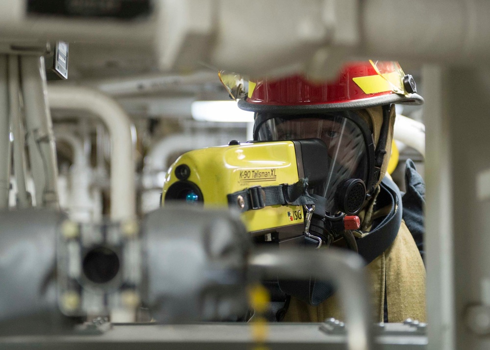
[request] depth of the helmet face shield
In feet, please.
[reply] 5
[request] Let me know whether the red fire helmet is farther from the camera than 11 feet. (Y/N)
[reply] N.
[request] Give the depth of the yellow camera housing relative to the camera. In feet, please.
[reply] 4
[request] What's the range from the camera to the point at (156,245)? In feet, please.
[reply] 2
[request] Depth-wise, the point at (482,14) or the point at (359,120): which comes first?
[reply] point at (482,14)
[request] What's the range from the camera to the metal carabiner clip? In feet, please.
[reply] 4
[request] Check whether the distance from the camera to the point at (339,51) exceeds 2 feet. (Y/N)
[reply] Y.
